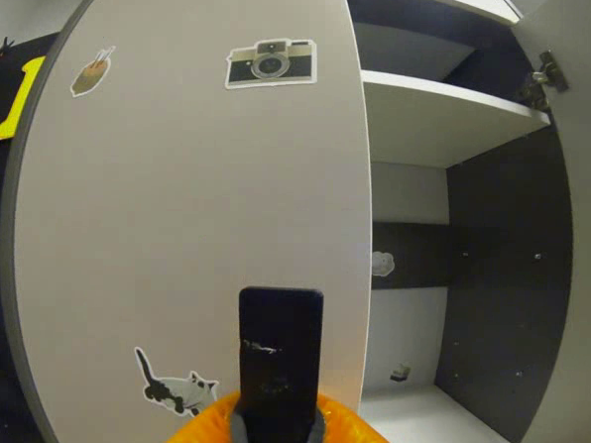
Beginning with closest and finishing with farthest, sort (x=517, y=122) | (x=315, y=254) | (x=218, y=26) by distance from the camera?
(x=315, y=254) → (x=218, y=26) → (x=517, y=122)

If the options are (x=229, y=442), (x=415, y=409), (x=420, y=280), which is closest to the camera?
(x=229, y=442)

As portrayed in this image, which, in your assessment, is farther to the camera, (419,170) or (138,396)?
(419,170)

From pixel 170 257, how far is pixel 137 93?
13.4cm

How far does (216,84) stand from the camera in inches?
7.21

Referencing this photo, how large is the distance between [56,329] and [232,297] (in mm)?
145

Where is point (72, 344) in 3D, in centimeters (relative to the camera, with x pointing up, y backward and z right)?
(-9.6, -17.1, -16.1)

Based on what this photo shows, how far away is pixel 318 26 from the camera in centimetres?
18.1

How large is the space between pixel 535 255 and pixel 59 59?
547 millimetres

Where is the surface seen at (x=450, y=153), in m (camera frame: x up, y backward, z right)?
(0.124, -0.436, 0.237)

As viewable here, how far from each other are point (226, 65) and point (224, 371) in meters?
0.220

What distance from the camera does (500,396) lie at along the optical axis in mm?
299

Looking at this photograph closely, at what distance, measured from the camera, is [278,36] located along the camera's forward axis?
0.608 feet

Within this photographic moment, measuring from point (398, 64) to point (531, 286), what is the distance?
434 millimetres

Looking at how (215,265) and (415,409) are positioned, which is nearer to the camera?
(215,265)

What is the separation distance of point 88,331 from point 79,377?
49mm

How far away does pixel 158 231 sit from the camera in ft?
0.574

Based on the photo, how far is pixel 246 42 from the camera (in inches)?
7.36

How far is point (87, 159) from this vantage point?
0.605ft

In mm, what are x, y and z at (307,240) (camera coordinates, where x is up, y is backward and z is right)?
(-11, -166, 7)

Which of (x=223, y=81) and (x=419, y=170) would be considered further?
(x=419, y=170)

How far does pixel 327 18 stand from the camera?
17.9 centimetres

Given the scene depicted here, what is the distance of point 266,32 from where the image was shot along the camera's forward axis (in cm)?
18.6
